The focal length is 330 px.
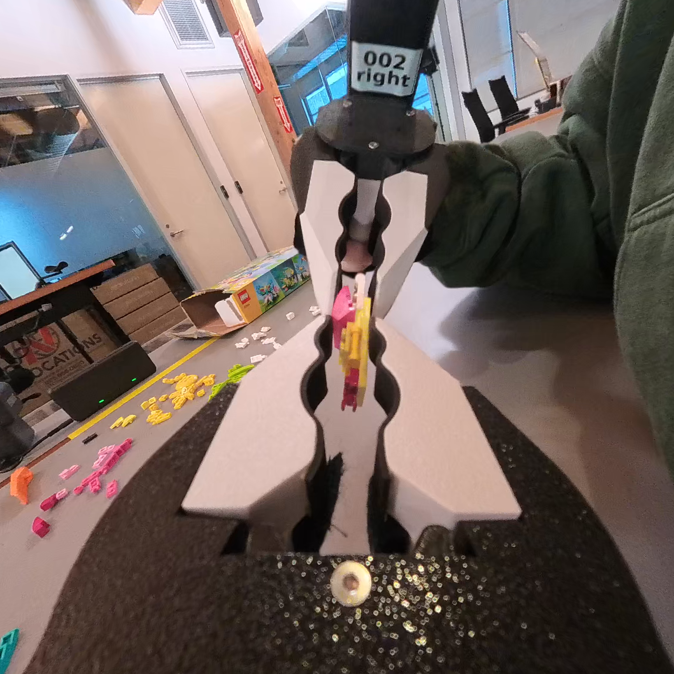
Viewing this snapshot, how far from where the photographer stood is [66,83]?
10.801 feet

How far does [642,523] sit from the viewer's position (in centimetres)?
13.3

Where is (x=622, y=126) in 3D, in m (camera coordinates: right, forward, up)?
(0.174, 0.203, 0.127)

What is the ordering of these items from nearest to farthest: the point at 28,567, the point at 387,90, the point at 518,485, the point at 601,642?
the point at 601,642 → the point at 518,485 → the point at 387,90 → the point at 28,567

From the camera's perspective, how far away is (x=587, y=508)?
0.061 meters

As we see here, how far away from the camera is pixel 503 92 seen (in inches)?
131.72

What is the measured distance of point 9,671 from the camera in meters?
0.185

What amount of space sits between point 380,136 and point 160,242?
436.8 centimetres

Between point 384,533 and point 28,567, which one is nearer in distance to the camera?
point 384,533

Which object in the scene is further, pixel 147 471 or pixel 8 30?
pixel 8 30

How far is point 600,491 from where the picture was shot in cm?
15.0

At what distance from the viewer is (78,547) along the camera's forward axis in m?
0.253

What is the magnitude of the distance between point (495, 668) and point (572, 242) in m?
0.297

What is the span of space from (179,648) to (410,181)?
0.680 ft

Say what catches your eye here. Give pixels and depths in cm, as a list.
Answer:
- opened lego box [252, 296]: 59.9 cm
- grey table [508, 342]: 27.5 cm

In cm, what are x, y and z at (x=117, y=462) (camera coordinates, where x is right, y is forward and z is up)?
(-22.6, 34.4, -13.1)

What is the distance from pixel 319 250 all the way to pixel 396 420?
0.109m

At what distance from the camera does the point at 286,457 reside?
2.87 inches
